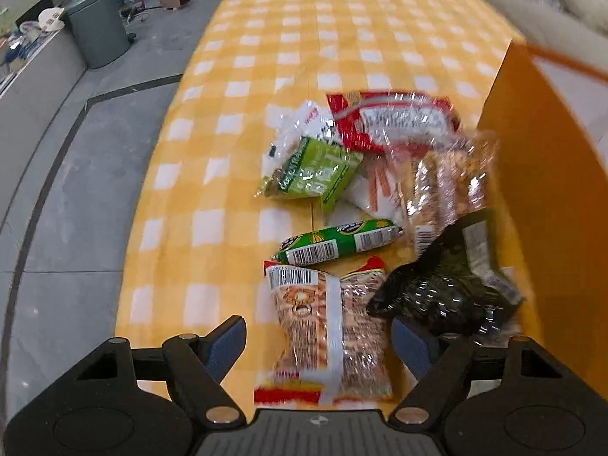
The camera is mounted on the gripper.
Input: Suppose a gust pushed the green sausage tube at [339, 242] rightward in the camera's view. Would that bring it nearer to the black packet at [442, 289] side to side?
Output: Yes.
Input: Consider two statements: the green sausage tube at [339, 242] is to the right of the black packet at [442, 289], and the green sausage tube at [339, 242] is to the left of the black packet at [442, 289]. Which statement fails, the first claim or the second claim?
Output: The first claim.
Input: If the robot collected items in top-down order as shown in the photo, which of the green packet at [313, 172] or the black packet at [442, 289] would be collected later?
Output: The black packet.
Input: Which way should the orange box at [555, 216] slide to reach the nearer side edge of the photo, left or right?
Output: Right.
